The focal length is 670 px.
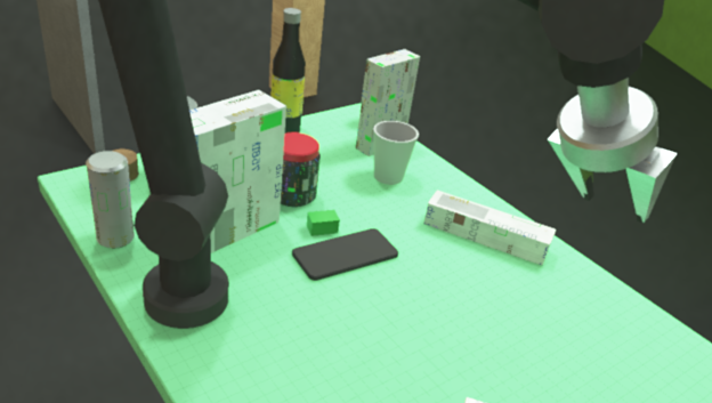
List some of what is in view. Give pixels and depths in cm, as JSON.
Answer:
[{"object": "phone", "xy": [344, 254], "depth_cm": 97.8}, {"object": "bottle", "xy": [290, 71], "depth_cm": 119.4}, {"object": "jar", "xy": [299, 169], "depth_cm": 103.1}, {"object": "can", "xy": [111, 199], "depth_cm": 88.8}]

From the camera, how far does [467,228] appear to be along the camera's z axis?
1049mm

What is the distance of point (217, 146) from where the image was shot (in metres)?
0.867

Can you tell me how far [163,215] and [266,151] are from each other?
23.6cm

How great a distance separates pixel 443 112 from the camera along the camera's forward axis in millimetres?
2872

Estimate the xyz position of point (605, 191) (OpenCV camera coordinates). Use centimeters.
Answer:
(91.0, -3.7, 247.4)

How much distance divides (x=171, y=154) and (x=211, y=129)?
13.9 centimetres

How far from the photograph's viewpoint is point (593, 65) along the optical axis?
1.764 feet

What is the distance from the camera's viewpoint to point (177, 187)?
736 millimetres

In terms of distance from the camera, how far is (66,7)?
6.800 ft

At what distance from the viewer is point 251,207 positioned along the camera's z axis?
97.2cm

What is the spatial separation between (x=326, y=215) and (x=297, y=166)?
0.089 m

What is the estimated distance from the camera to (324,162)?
120.4 centimetres

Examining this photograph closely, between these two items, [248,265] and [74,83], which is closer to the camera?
[248,265]

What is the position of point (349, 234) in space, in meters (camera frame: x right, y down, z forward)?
(-0.010, 0.051, 1.019)

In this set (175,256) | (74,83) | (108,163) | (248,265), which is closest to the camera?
(175,256)

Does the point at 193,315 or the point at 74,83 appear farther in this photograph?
the point at 74,83

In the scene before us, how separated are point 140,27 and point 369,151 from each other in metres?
0.640
